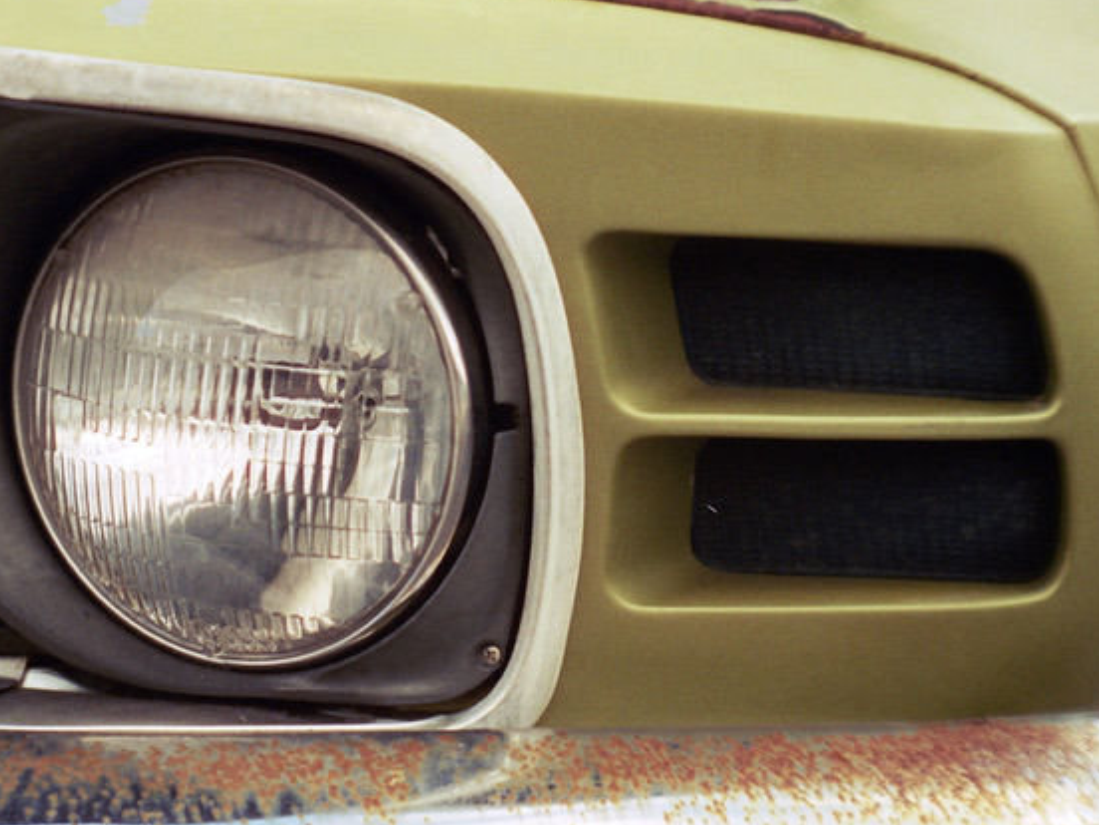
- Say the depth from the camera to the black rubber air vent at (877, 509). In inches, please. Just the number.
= 31.0
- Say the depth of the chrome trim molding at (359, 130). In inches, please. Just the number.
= 28.6
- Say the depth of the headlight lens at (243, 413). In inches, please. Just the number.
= 30.7
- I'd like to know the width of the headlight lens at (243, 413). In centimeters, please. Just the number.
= 17.5
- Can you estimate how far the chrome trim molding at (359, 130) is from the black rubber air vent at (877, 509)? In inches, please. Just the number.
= 8.8
